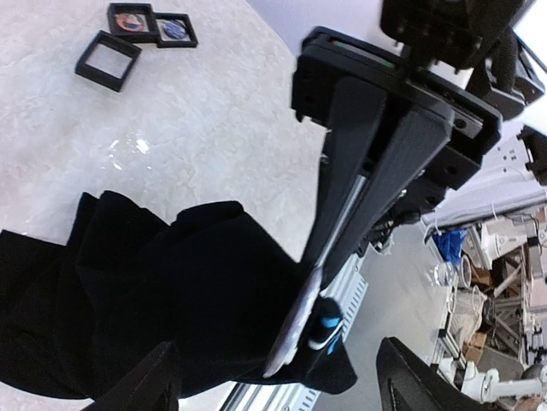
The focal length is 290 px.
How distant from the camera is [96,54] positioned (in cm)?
31.6

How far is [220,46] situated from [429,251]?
0.726 meters

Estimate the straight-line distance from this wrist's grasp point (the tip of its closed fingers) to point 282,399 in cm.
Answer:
35.9

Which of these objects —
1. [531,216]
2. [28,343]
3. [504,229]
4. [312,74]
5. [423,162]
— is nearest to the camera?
[423,162]

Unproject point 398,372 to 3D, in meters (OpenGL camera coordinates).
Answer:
(0.039, -0.052, -0.077)

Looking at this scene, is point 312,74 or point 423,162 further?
point 312,74

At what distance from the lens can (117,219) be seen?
0.283m

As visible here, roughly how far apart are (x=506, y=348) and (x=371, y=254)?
135.76 inches

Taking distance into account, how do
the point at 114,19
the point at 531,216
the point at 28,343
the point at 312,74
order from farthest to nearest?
the point at 531,216 > the point at 114,19 > the point at 28,343 > the point at 312,74

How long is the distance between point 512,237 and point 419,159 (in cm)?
138.9

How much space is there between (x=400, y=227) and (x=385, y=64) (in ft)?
2.072

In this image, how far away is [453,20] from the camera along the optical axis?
64mm

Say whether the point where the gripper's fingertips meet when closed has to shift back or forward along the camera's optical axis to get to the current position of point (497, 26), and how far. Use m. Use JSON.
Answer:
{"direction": "back", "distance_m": 0.036}

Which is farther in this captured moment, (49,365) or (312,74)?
(49,365)

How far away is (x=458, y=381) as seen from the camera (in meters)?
0.745

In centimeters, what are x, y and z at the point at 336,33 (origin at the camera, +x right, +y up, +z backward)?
(2.8, 7.5, -11.7)

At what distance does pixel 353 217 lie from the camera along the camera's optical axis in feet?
0.329

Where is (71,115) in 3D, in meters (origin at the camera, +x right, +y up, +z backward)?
(-0.237, 0.103, -0.288)

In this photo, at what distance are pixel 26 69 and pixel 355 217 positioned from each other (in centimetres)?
40.0

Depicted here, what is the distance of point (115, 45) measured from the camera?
33.1cm

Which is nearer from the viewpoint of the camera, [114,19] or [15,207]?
[15,207]

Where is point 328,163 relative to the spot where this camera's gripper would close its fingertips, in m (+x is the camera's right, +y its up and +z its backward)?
(0.020, 0.067, -0.014)

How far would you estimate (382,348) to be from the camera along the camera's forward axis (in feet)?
0.306

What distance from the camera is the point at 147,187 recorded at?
0.333 metres

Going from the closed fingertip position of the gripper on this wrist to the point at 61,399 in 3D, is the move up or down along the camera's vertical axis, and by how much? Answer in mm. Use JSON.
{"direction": "down", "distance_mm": 148}

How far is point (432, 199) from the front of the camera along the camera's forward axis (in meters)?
0.143

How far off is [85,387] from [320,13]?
2.337ft
